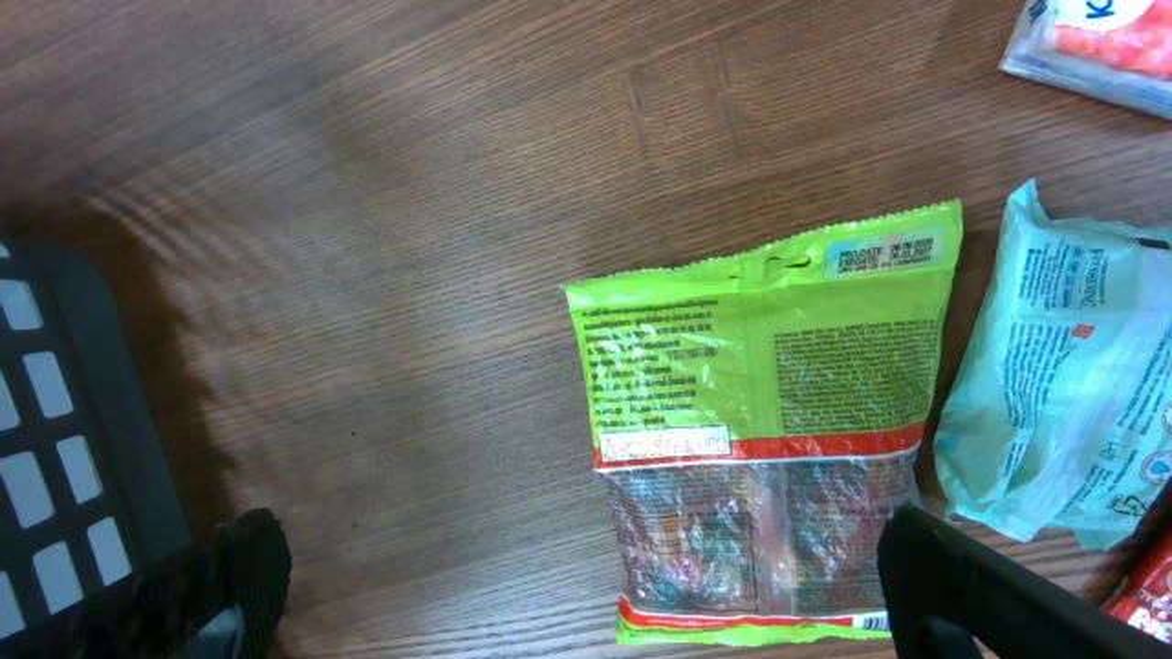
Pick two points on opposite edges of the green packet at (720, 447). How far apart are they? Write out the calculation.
Physical span ~ 12.3 cm
Opposite edges: (596, 466), (923, 418)
Span in the image = sqrt((923 - 596)**2 + (466 - 418)**2) = 331 px
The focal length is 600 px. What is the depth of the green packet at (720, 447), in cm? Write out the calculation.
Depth = focal length * physical span / span in the image = 600 * 12.3 / 331 = 22.3 cm
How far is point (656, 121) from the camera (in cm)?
24.0
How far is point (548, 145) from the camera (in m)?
0.247
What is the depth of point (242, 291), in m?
0.273
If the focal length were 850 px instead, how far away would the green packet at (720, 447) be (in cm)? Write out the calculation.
Depth = focal length * physical span / span in the image = 850 * 12.3 / 331 = 31.6 cm
